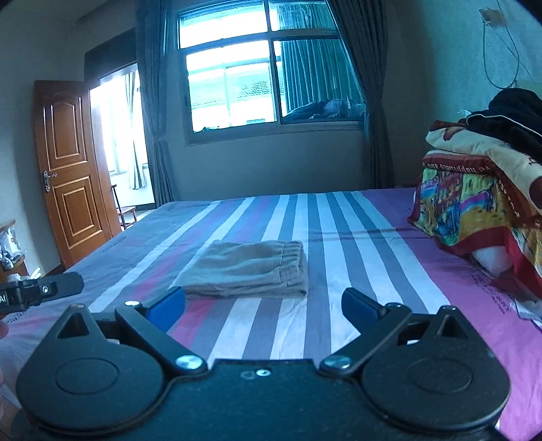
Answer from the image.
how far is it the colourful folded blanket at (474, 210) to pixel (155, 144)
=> 222.0 cm.
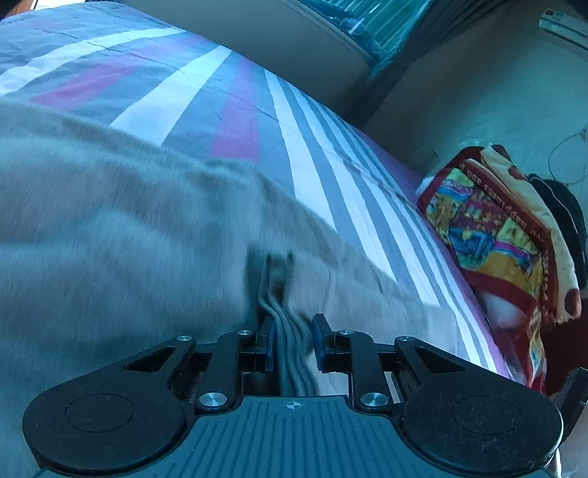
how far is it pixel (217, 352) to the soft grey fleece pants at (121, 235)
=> 8.1 cm.
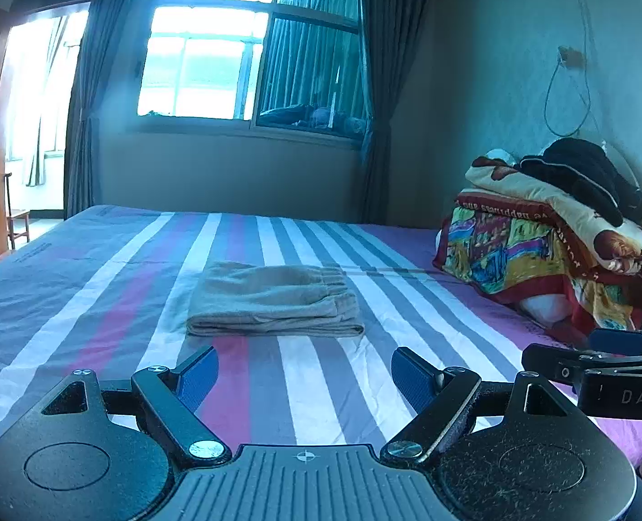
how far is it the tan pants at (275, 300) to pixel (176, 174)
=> 156.4 cm.
